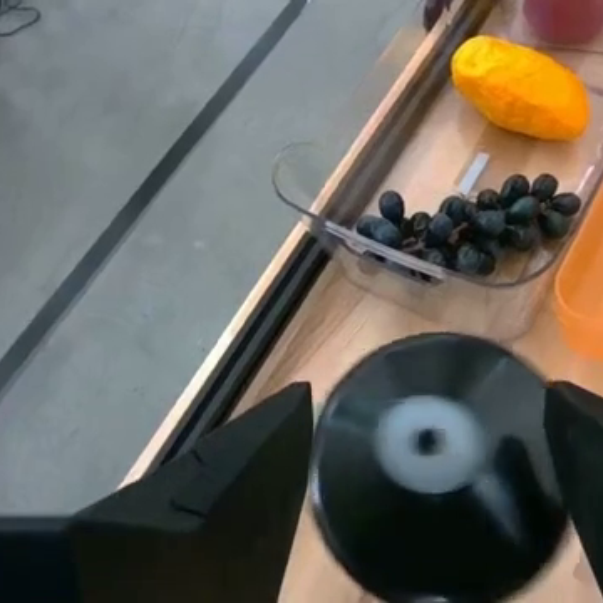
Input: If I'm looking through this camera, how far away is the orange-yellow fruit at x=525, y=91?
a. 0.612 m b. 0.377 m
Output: b.
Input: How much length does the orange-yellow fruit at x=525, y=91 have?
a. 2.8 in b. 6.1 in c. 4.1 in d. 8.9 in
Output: c.
